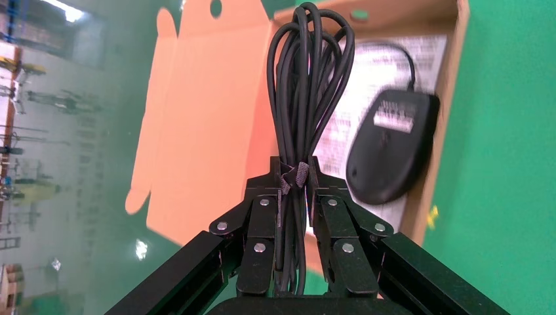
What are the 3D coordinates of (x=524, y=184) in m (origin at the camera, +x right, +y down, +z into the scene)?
(0.169, 0.016, 0.194)

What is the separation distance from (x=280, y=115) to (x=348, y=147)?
0.14 meters

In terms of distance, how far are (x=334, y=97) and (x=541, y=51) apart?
0.505ft

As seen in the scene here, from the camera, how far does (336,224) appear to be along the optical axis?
10.7 centimetres

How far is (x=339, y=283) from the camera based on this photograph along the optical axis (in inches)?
3.38

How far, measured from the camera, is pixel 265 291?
0.258 feet

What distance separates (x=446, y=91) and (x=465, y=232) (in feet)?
0.36

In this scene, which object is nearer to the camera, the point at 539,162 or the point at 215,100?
the point at 539,162

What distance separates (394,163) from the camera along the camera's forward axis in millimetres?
235

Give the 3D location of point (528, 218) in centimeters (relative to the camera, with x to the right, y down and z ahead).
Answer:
(16.9, 3.9, 19.2)

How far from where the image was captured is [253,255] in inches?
3.59

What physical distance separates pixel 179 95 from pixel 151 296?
37.0cm

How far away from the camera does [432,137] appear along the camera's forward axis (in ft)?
0.74

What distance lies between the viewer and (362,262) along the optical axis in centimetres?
8.8

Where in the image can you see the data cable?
(307, 84)

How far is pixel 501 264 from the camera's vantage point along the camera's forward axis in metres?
0.20

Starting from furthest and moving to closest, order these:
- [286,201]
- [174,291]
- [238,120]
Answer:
[238,120]
[286,201]
[174,291]

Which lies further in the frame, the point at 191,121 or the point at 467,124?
the point at 191,121
